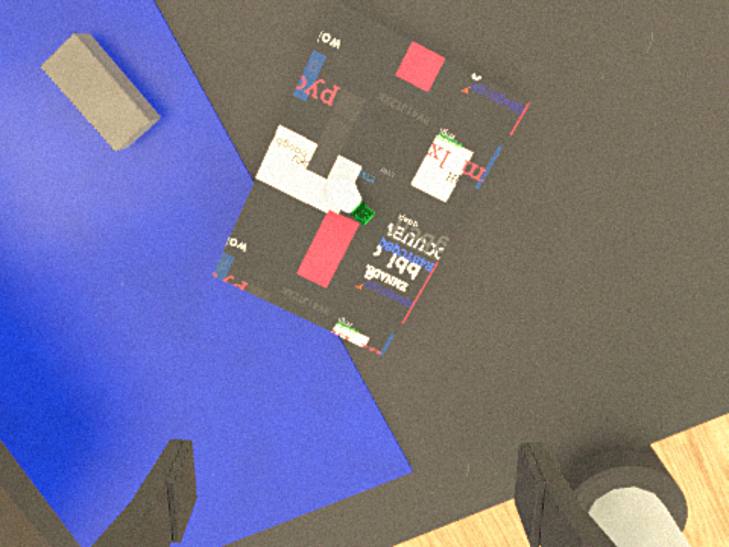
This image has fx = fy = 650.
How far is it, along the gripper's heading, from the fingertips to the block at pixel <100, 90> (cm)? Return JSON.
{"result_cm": 26.4}
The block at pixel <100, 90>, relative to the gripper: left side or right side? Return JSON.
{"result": "left"}
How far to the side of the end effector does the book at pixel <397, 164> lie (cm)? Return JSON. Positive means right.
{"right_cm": 2.6}
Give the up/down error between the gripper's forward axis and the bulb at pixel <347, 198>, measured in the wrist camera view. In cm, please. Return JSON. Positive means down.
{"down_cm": -2.5}
